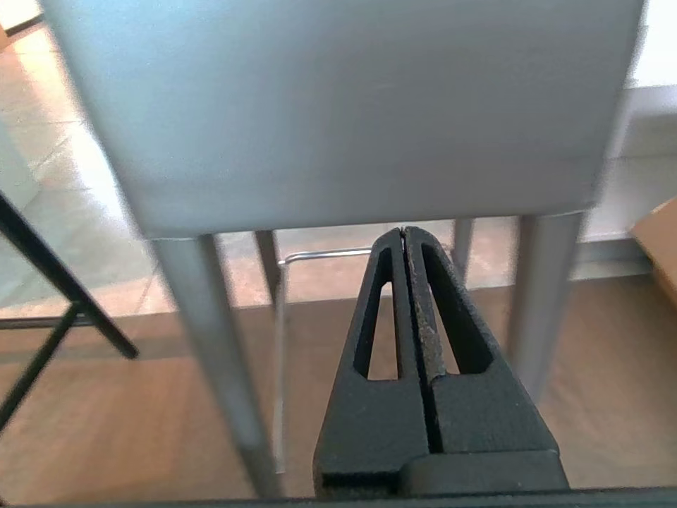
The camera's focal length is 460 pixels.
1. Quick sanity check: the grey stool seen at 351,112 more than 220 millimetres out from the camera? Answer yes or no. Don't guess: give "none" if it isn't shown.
yes
